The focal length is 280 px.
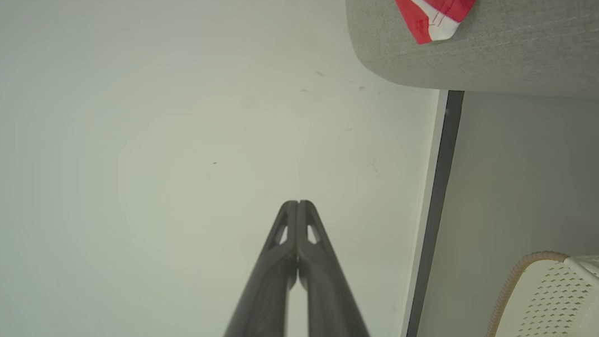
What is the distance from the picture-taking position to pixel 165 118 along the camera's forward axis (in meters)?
0.604

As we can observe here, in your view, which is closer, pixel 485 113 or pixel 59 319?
pixel 485 113

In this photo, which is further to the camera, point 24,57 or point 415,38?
point 24,57

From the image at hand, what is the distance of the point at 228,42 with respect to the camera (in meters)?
0.572

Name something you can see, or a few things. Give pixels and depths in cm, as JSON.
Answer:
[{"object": "clothing", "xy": [434, 4], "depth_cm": 18.8}, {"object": "seat", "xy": [538, 41], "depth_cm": 15.3}, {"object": "basket", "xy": [576, 320], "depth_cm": 37.2}]

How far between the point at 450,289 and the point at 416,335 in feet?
1.001

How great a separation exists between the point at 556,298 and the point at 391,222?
408 mm

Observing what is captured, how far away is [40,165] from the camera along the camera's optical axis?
23.69 inches

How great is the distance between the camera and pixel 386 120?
0.651 metres

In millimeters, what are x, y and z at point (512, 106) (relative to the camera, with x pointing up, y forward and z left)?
(124, 528, -421)

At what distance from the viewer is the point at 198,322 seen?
2.591ft

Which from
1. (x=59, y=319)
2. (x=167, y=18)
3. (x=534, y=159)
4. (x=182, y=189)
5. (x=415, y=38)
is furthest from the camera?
(x=59, y=319)

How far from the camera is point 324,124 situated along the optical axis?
64.0 cm

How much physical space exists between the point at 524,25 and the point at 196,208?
67.5 centimetres

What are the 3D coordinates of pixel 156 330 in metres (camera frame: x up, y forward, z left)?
(-0.500, 0.784, 0.450)

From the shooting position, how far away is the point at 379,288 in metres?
0.821

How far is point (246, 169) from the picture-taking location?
656 mm

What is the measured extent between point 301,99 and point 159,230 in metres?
0.483
